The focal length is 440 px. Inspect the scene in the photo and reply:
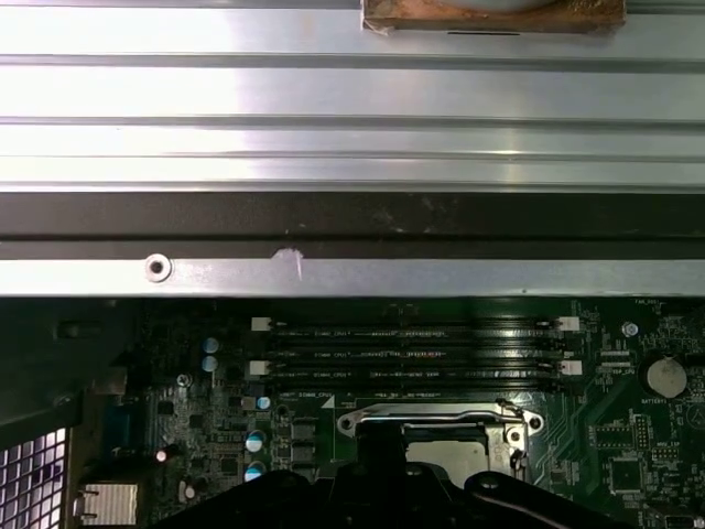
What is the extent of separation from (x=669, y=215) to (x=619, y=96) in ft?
0.770

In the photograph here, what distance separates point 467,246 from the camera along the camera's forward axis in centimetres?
7.7

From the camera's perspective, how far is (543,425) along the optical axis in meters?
0.218

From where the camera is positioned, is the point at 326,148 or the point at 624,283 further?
the point at 326,148

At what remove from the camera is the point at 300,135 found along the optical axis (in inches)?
10.19

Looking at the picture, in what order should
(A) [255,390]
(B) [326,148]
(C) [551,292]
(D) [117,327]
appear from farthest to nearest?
(B) [326,148] → (A) [255,390] → (D) [117,327] → (C) [551,292]

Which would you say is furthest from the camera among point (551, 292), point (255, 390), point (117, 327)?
point (255, 390)

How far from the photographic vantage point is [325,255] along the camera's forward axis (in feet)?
0.250

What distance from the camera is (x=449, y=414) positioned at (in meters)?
0.215

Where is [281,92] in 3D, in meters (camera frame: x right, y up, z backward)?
(-0.041, 0.106, -0.260)

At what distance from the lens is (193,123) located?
25.9 cm

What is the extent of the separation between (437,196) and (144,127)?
239mm

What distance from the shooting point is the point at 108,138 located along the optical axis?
0.843 feet

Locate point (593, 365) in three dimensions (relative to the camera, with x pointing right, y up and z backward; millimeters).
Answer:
(124, -49, -222)

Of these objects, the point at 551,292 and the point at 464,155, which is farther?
the point at 464,155

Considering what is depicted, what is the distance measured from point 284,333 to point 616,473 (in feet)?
0.589

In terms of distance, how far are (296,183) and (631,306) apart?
0.195 meters

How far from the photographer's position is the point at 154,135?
25.8cm

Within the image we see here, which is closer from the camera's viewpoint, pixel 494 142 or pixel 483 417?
pixel 483 417

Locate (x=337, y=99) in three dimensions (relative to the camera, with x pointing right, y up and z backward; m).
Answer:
(-0.008, 0.101, -0.260)

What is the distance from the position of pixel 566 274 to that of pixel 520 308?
0.155 m

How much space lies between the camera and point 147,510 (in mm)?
199
